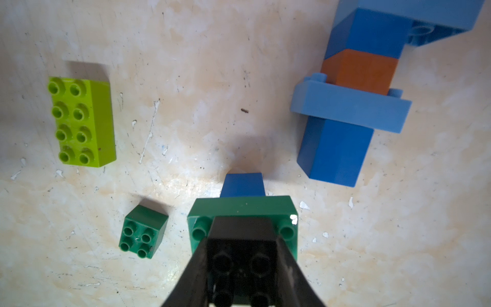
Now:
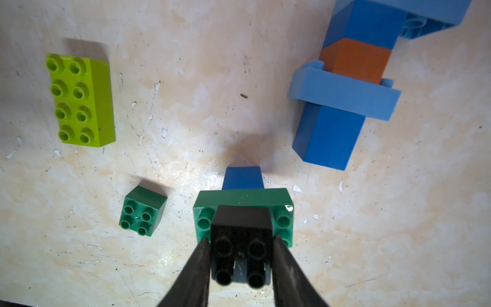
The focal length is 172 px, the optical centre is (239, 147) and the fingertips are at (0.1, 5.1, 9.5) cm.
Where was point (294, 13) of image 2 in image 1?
[293, 26]
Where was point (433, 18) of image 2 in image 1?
[441, 24]
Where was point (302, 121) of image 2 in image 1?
[306, 135]
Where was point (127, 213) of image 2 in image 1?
[126, 234]
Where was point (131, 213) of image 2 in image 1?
[131, 234]
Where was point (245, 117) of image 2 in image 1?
[247, 132]
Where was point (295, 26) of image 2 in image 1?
[295, 39]
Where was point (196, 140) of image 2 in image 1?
[196, 156]
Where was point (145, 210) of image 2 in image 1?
[145, 231]
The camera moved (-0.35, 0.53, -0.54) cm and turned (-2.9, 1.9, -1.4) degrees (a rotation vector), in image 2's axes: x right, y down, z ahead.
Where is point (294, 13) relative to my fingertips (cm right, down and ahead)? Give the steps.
Match in image 1: (293, 26)
Lens distortion: small
With the camera's turn undone = (293, 26) rotated by (2.9, -1.9, 1.4) degrees = (292, 15)
Disparity in x = 292 - 294 = -2 px, too small to triangulate
Estimated depth: about 12.9 cm
Right of the camera: about 4.1 cm
Down from the camera: about -9.4 cm
From the fingertips = (right, down, depth) - fingertips = (4.1, -9.4, 12.9) - (0.1, 5.1, 9.5) = (4.0, -14.5, 3.4) cm
Is that point where the fingertips would close? no
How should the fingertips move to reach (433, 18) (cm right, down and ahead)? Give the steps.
Match in image 1: (441, 24)
Lens distortion: small
With the camera's turn undone = (441, 24) rotated by (2.9, -1.9, 1.4) degrees = (438, 20)
Disparity in x = 438 - 433 = 5 px, too small to triangulate
Estimated depth: about 10.0 cm
Right of the camera: about 11.3 cm
Down from the camera: about -7.0 cm
From the fingertips = (right, down, depth) - fingertips = (11.3, -7.0, 10.0) - (0.1, 5.1, 9.5) = (11.2, -12.1, 0.5) cm
Is that point where the fingertips would close? no
